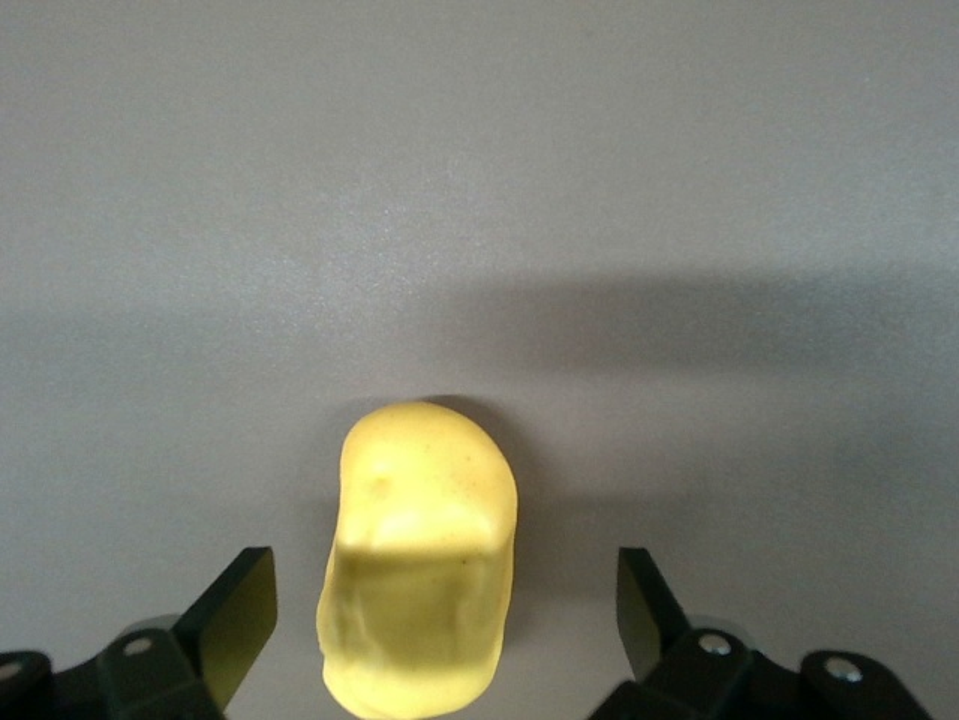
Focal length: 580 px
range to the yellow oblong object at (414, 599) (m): 0.149
